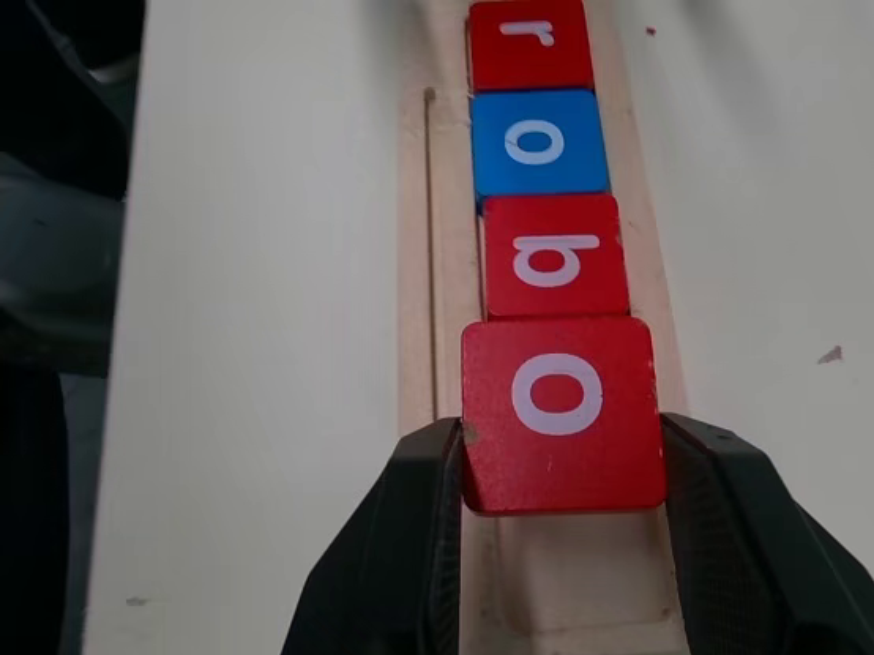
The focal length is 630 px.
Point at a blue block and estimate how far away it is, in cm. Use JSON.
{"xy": [538, 141], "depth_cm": 13.6}
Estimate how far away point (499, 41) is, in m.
0.146
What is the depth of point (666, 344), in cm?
12.8
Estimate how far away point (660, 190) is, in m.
0.145
